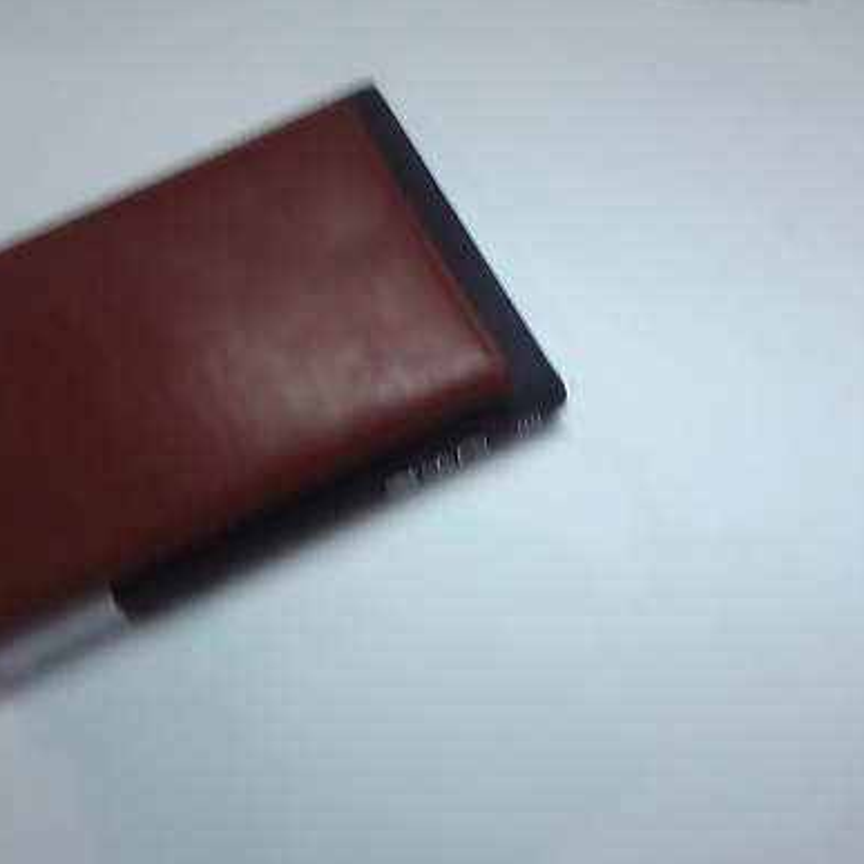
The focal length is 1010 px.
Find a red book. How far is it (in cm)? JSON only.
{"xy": [181, 360], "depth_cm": 39.2}
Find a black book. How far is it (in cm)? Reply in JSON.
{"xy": [472, 260], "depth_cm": 42.1}
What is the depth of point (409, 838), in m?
0.375
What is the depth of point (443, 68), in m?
0.483
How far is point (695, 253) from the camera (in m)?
0.442
